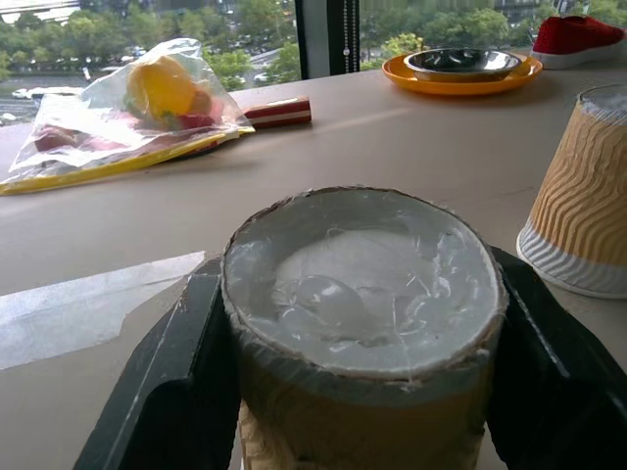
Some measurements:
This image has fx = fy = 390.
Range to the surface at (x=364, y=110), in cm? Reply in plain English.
The surface at (x=364, y=110) lies at roughly 47.7 centimetres from the camera.

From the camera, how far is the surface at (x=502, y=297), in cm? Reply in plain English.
From where the picture was taken, the surface at (x=502, y=297) is about 6.8 centimetres away.

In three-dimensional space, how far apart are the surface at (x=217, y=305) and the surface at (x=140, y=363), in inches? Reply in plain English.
Measured in 3D, the distance from the surface at (x=217, y=305) to the surface at (x=140, y=363) is 0.6 inches.

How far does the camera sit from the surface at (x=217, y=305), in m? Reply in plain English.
In this image, the depth of the surface at (x=217, y=305) is roughly 0.071 metres.

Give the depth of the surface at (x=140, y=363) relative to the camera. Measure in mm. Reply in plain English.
Looking through the camera, the surface at (x=140, y=363) is about 61 millimetres away.

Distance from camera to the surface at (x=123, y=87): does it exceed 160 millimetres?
Yes.

